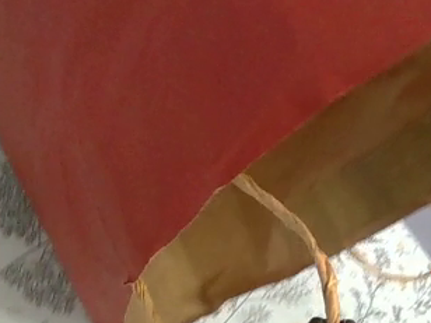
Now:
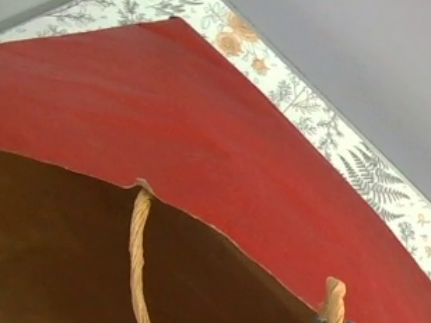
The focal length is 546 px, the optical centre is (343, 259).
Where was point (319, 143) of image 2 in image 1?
hidden
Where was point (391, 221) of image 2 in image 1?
[366, 244]
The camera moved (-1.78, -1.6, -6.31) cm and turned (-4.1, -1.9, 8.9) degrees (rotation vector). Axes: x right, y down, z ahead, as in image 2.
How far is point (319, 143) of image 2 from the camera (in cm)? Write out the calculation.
Match in image 1: hidden, so can't triangulate
Estimated depth ≈ 59.0 cm
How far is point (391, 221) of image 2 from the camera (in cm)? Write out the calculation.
Match in image 1: (366, 244)
Lens distortion: small
With the camera's turn undone = (366, 244) rotated by (4.1, 1.9, -8.9) degrees = (379, 200)
Disparity in y = 200 - 221 = -21 px
Pixels from centre = 200 - 259 = -59 px
Depth = (focal length · move down - pixels from centre · move ahead) / disparity = (546 · (-1.6) - (-59) · (-6.31)) / (-21) = (-873.6 - 372.29) / (-21) = -1245.89 / (-21) = 59.3 cm
